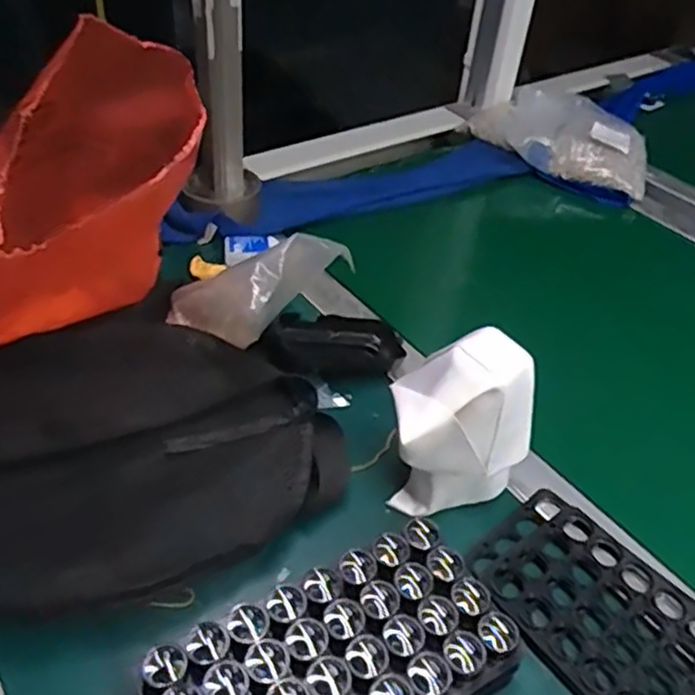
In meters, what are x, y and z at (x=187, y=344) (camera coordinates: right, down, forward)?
(-0.122, -0.002, 0.514)

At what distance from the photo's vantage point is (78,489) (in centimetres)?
45.3

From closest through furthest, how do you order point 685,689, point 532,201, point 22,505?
1. point 685,689
2. point 22,505
3. point 532,201

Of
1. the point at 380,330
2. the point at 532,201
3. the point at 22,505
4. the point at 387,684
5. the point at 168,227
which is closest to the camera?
the point at 387,684

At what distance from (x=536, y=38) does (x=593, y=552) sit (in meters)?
2.263

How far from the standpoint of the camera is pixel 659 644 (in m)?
0.422

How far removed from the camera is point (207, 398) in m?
0.498

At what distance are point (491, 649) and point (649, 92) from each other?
39.25 inches

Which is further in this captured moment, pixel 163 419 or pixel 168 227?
pixel 168 227

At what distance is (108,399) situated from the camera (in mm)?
474

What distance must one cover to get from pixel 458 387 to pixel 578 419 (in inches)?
25.48

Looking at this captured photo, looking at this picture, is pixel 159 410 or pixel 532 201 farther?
pixel 532 201

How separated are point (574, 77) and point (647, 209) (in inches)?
16.77

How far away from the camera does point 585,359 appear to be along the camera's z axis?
98.6 centimetres

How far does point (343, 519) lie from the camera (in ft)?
1.570

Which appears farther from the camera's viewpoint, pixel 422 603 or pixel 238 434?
pixel 238 434

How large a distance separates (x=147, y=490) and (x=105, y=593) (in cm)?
7.2

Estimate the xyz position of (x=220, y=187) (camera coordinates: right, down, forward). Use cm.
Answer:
(-13.5, -17.0, 71.8)

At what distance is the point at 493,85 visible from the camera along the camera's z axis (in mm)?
995

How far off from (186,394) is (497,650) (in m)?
0.267

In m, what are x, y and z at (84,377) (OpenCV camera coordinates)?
(-0.188, 0.021, 0.481)

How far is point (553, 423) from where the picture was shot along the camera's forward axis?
1.048 meters

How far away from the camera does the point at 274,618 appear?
1.217 feet
